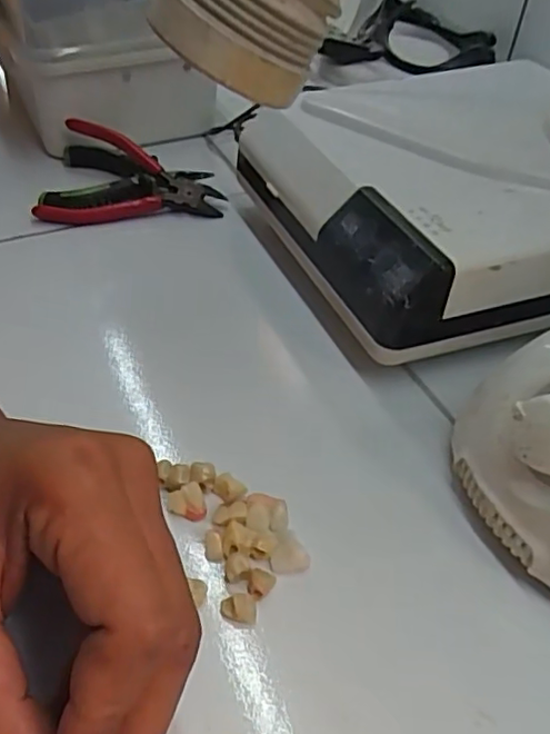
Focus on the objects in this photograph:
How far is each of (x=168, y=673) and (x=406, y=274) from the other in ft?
0.642

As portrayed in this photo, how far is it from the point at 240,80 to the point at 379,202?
12.2cm

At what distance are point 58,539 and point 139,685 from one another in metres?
0.042

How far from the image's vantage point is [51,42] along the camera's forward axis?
0.421m

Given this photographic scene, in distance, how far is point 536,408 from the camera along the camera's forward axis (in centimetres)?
23.5

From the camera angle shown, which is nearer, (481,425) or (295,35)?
(295,35)

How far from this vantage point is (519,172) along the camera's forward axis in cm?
34.5

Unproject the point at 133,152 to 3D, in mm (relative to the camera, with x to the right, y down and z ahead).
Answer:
(-102, -151, 450)

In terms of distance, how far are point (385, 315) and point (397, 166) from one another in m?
0.106

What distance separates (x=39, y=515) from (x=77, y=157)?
369 mm

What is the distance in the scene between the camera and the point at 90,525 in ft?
0.541

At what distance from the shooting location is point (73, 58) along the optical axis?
0.430m

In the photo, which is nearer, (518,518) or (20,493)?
(20,493)

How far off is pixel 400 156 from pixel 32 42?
25.5 centimetres

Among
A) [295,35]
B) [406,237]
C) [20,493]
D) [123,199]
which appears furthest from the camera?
[123,199]

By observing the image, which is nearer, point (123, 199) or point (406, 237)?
point (406, 237)

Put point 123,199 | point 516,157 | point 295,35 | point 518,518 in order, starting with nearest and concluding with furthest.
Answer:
point 295,35 < point 518,518 < point 516,157 < point 123,199

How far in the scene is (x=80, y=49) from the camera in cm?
42.7

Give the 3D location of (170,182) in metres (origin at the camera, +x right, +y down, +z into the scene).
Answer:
(-0.074, -0.125, 0.439)

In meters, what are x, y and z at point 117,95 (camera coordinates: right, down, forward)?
(-0.116, -0.197, 0.460)

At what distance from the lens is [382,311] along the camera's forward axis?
0.997ft

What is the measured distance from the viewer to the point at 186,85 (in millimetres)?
486

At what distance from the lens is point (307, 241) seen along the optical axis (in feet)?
1.154
